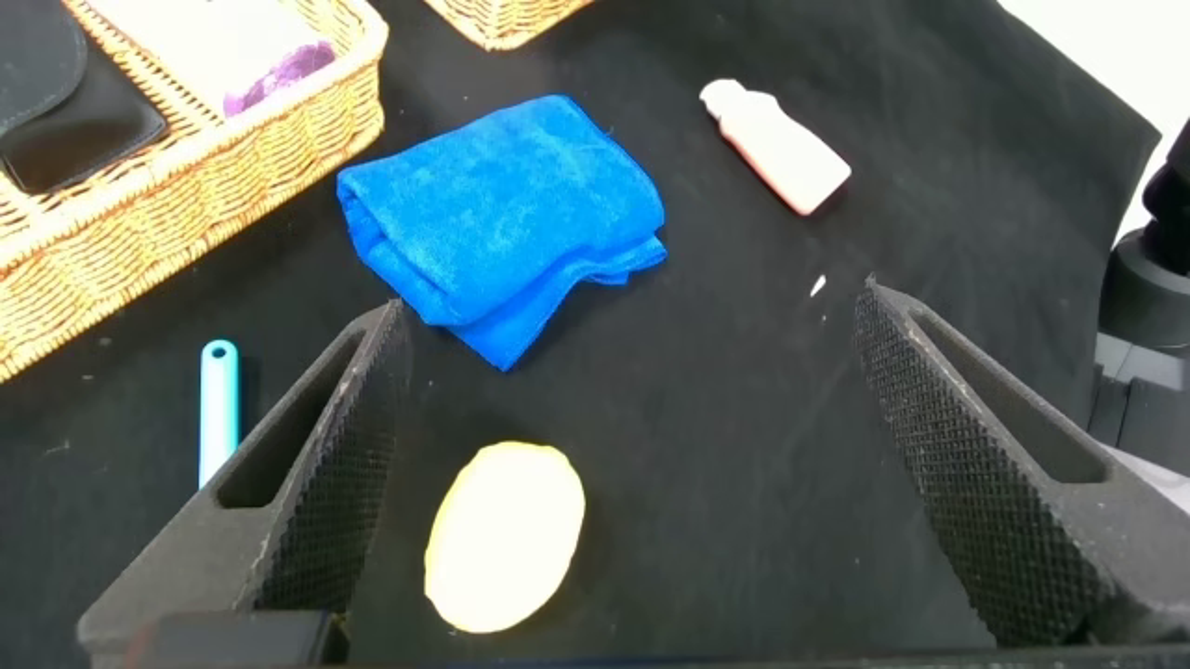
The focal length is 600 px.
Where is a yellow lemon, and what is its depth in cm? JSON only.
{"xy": [502, 536], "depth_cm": 23.8}
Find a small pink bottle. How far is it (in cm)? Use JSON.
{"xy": [776, 144], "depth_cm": 41.1}
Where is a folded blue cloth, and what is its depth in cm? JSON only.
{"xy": [502, 220], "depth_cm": 30.7}
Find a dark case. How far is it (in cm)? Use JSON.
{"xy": [67, 129], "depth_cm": 27.4}
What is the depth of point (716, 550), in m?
0.302
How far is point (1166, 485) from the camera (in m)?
0.443
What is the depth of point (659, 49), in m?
0.460
